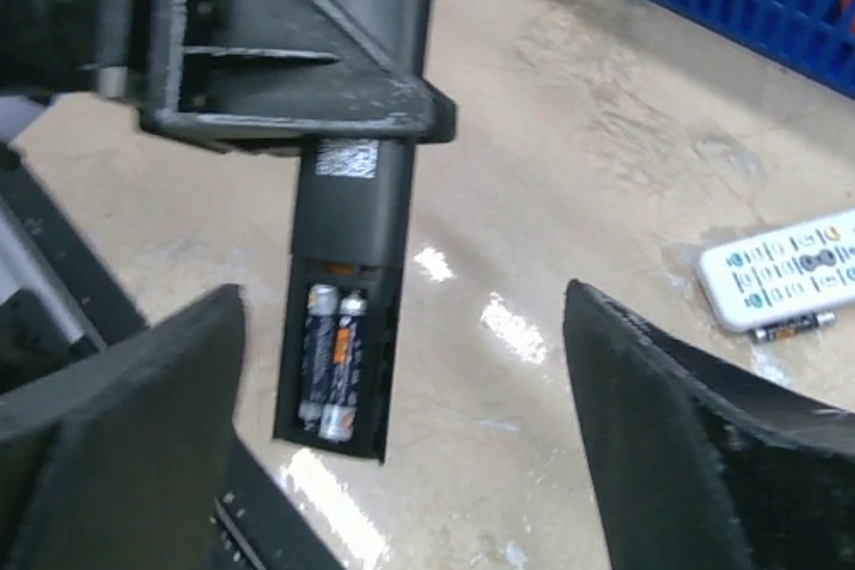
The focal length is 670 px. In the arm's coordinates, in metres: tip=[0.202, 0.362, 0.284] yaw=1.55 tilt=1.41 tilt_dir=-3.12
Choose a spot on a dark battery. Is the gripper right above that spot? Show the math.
Dark battery: at (337, 420)
Going straight down, the gripper lands at: (524, 482)
Offset right in the image ≈ -0.037 m
Offset up in the image ≈ -0.010 m (measured in the arm's xy plane; from this camera angle, the point appears above the landing spot)
Image right, in the arm's axes = (cos(yaw), sin(yaw)) = (cos(1.55), sin(1.55)) = (0.021, 1.000)
Image up, in the arm's axes = (-sin(yaw), cos(yaw)) = (-1.000, 0.021)
Move = offset right × image right + offset up × image up = -0.037 × (0.021, 1.000) + (-0.010) × (-1.000, 0.021) = (0.009, -0.037) m
New position = tip + move = (0.202, 0.362) + (0.009, -0.037) = (0.211, 0.325) m
Length of the move = √(0.009² + (-0.037)²) = 0.038 m
Lined up (within 0.02 m)? 0.038 ≥ 0.02, so no
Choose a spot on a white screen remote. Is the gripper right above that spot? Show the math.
White screen remote: at (830, 261)
Going straight down, the gripper lands at: (524, 482)
Offset right in the image ≈ 0.177 m
Offset up in the image ≈ 0.102 m
Image right, in the arm's axes = (cos(yaw), sin(yaw)) = (cos(1.55), sin(1.55)) = (0.021, 1.000)
Image up, in the arm's axes = (-sin(yaw), cos(yaw)) = (-1.000, 0.021)
Move = offset right × image right + offset up × image up = 0.177 × (0.021, 1.000) + 0.102 × (-1.000, 0.021) = (-0.098, 0.179) m
New position = tip + move = (0.202, 0.362) + (-0.098, 0.179) = (0.104, 0.541) m
Length of the move = √((-0.098)² + 0.179²) = 0.204 m
Lined up (within 0.02 m)? 0.204 ≥ 0.02, so no
